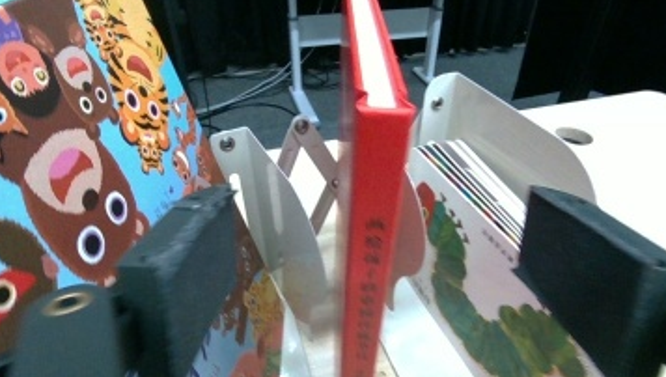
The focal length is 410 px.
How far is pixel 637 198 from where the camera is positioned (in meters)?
0.439

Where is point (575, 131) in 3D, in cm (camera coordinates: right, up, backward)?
(34.4, 8.1, -56.2)

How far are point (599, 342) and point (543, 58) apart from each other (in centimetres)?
183.3

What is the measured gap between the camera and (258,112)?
197.3 centimetres

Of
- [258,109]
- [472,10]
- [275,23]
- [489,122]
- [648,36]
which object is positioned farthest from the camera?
[472,10]

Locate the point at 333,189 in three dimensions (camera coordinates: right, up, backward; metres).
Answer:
(0.000, -0.001, -0.305)

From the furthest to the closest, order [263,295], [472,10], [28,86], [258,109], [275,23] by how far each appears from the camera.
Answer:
[472,10]
[275,23]
[258,109]
[263,295]
[28,86]

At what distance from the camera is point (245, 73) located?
7.559 feet

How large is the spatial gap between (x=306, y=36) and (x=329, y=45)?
1.300 ft

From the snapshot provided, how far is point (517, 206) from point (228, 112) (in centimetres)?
187.8

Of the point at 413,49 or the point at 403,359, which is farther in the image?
the point at 413,49

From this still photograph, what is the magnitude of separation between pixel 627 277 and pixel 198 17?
229.5cm

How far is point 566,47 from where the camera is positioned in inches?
62.59

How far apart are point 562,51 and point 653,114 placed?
1.189m

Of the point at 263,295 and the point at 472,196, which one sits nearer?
the point at 472,196

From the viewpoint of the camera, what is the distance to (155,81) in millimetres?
184

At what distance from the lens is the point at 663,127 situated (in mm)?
562

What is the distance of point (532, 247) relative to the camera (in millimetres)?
91

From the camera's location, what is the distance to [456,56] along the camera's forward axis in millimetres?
2581

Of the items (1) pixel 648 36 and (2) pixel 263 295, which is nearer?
(2) pixel 263 295

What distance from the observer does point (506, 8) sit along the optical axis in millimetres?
2515

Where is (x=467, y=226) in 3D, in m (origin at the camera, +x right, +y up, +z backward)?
(0.084, -0.024, -0.252)
